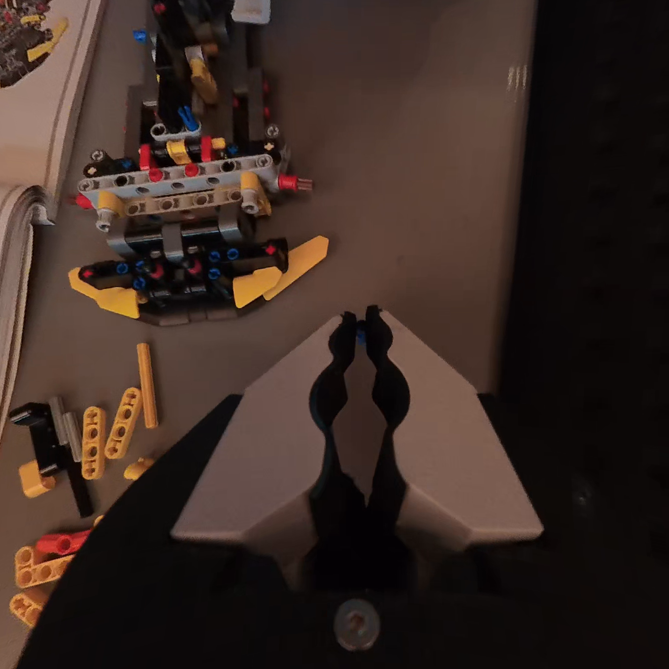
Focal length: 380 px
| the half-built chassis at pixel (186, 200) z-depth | 7.2 inches |
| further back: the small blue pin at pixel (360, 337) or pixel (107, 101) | pixel (107, 101) |
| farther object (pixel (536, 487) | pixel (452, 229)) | pixel (452, 229) |
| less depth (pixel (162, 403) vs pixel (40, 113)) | pixel (162, 403) |
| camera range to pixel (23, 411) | 6.7 inches |
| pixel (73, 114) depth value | 9.1 inches |
